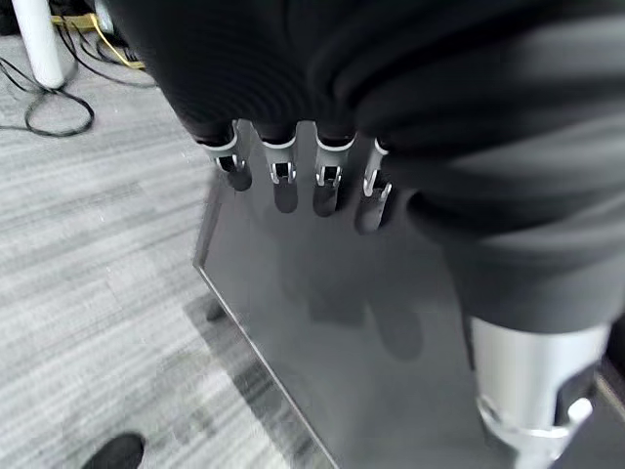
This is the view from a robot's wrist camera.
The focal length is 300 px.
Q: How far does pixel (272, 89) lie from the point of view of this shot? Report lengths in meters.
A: About 0.068 meters from the camera.
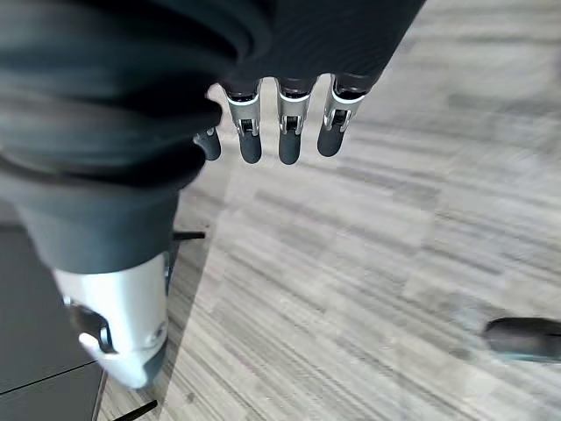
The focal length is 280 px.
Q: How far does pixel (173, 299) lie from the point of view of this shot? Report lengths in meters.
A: About 1.019 meters from the camera.
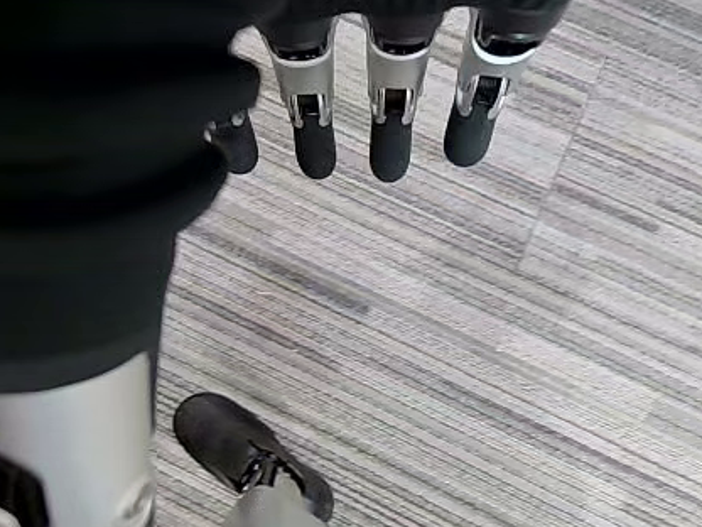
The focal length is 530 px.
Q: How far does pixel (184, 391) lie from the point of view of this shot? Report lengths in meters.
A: About 0.525 meters from the camera.
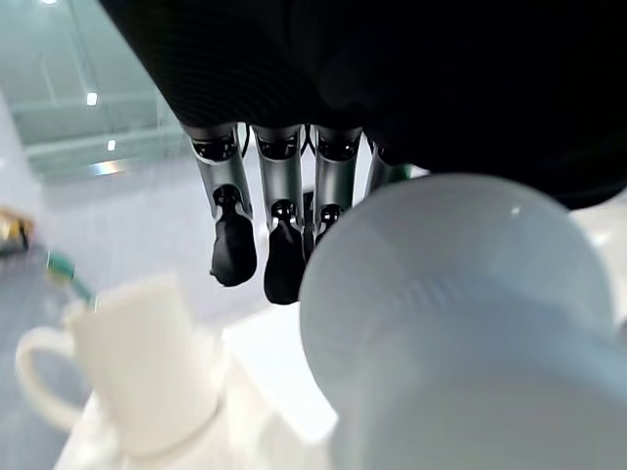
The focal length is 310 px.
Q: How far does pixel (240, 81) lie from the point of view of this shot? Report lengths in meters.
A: About 0.048 meters from the camera.
